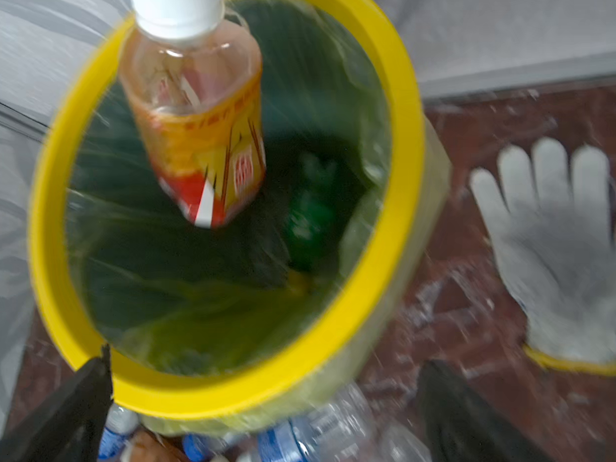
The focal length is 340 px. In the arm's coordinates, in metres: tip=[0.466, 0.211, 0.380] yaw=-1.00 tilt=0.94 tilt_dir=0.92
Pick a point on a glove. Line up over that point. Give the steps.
Glove: at (578, 278)
Spot straight below the gripper: (316, 360)
Offset right in the picture ≈ 0.190 m
Offset up in the picture ≈ 0.054 m
Picture right, in the arm's axes = (cos(yaw), sin(yaw)) = (cos(-1.00), sin(-1.00)) = (0.540, -0.841)
Picture up, in the arm's axes = (-sin(yaw), cos(yaw)) = (0.841, 0.540)
Move = offset right × picture right + offset up × picture up = 0.190 × (0.540, -0.841) + 0.054 × (0.841, 0.540) = (0.148, -0.131) m
Goal = tip + move = (0.466, 0.211) + (0.148, -0.131) = (0.614, 0.080) m
Length of the move = √(0.148² + (-0.131)²) = 0.198 m
Already lined up (within 0.02 m)? 0.198 ≥ 0.02, so no
